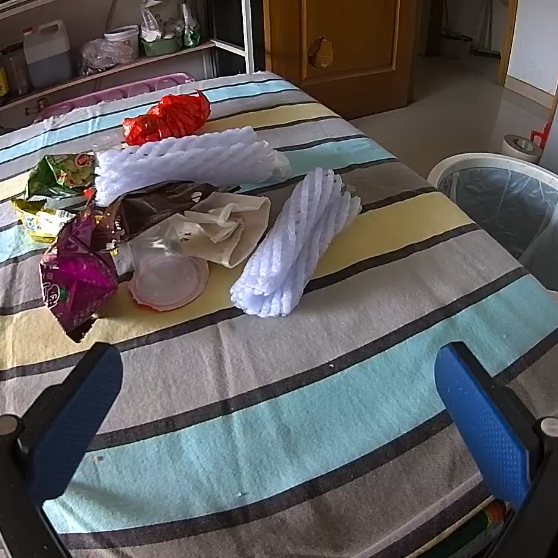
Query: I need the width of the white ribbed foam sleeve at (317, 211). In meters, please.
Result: Approximately 0.032 m
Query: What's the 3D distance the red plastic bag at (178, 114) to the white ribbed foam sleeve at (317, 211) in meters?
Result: Approximately 0.174 m
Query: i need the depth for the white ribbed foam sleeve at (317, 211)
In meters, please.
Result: Approximately 0.224 m
